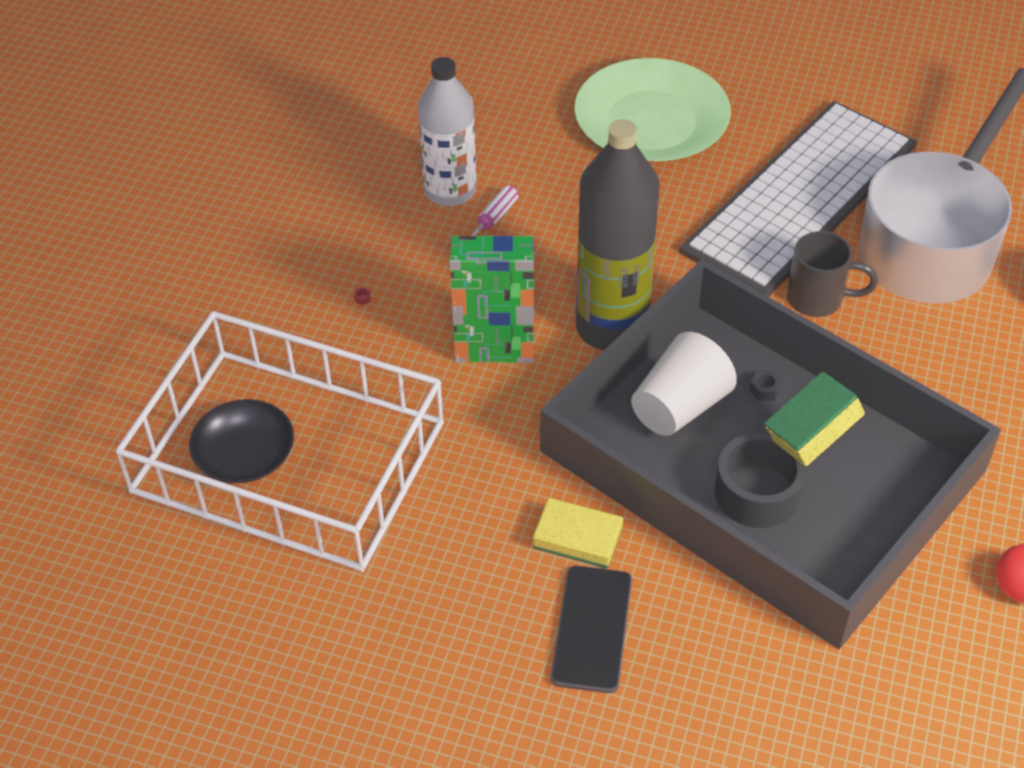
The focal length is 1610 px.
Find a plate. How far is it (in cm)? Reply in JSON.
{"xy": [657, 106], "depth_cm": 219.3}
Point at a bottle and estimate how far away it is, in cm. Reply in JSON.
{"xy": [615, 238], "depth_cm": 177.2}
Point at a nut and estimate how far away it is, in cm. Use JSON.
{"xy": [362, 299], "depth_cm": 196.3}
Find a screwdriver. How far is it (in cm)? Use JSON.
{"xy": [497, 208], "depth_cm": 204.6}
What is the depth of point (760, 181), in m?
2.078
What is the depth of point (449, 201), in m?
2.074
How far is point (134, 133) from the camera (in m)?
2.176
